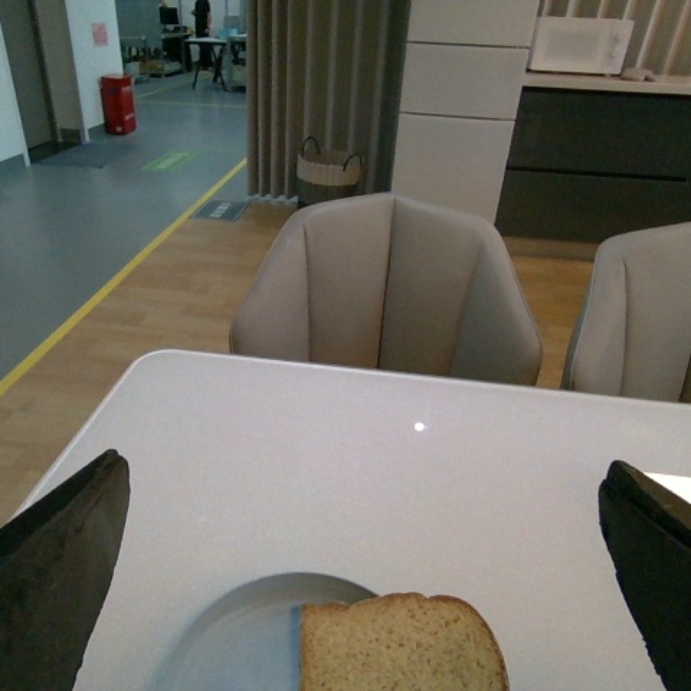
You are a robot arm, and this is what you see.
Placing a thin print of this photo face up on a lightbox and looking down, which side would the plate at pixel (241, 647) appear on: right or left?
left
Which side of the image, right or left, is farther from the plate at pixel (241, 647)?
right
